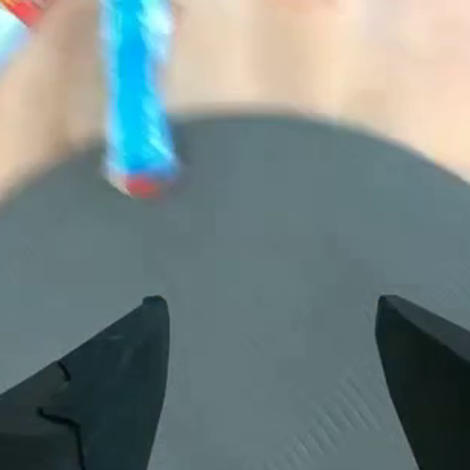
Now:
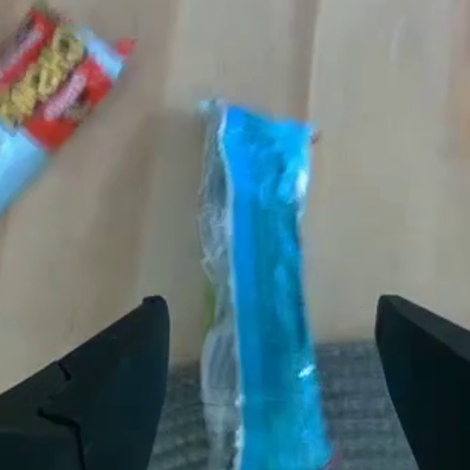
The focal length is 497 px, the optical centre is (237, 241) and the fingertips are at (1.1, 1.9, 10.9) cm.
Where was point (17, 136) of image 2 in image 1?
[7, 13]
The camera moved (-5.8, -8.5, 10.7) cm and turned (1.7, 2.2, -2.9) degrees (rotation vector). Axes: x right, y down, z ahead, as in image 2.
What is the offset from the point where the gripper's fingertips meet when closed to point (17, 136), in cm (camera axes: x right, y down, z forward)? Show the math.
Same point in image 1: (7, 13)
Lens distortion: small
Corrected for the turn = (7, 13) rotated by (-1.7, -2.2, 2.9) degrees = (-2, 15)
Disparity in y = 15 - 136 = -121 px
Pixels from centre = 15 - 241 = -226 px
Depth = (focal length * move down - pixels from centre * move ahead) / disparity = (497 * (-8.5) - (-226) * 10.7) / (-121) = (-4224.5 - (-2418.2)) / (-121) = -1806.3 / (-121) = 14.9 cm
Right of the camera = (x - centre x) * depth / focal length = (17 - 237) * 14.9 / 497 = -6.6 cm
Down from the camera = (y - centre y) * depth / focal length = (136 - 241) * 14.9 / 497 = -3.1 cm
Offset = (right, down, depth) - fingertips = (-6.6, -3.1, 14.9) - (1.1, 1.9, 10.9) = (-7.7, -5.0, 4.0) cm
If I closed now, would that point be between the fingertips? no
